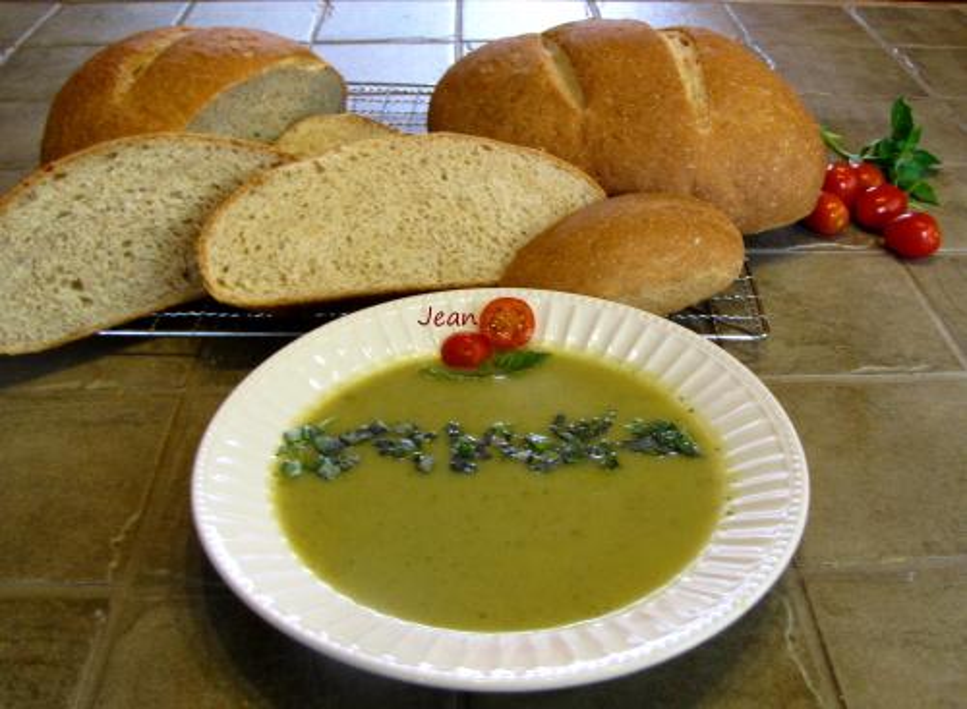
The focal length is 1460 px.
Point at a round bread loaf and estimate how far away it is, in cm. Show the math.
Location: (646, 113)
Endpoints: (449, 70), (824, 159)
Size in pixels = sqrt((824 - 449)^2 + (159 - 70)^2) = 385 px
Real size: about 19.8 cm
Distance from the camera = focal length * real size / size in pixels = 1460 * 19.8 / 385 = 75.1 cm
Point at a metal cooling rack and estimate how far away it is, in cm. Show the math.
Location: (298, 321)
Endpoints: (101, 333), (751, 275)
Size in pixels = sqrt((751 - 101)^2 + (333 - 275)^2) = 653 px
Real size: about 31.9 cm
Distance from the camera = focal length * real size / size in pixels = 1460 * 31.9 / 653 = 71.3 cm
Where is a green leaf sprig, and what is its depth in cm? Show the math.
Location: (492, 366)
Endpoints: (424, 375), (550, 354)
Size in pixels = sqrt((550 - 424)^2 + (375 - 354)^2) = 128 px
Real size: about 5.5 cm
Distance from the camera = focal length * real size / size in pixels = 1460 * 5.5 / 128 = 62.7 cm
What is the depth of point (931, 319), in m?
0.727
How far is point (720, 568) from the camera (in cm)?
52.9
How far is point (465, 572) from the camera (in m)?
0.536
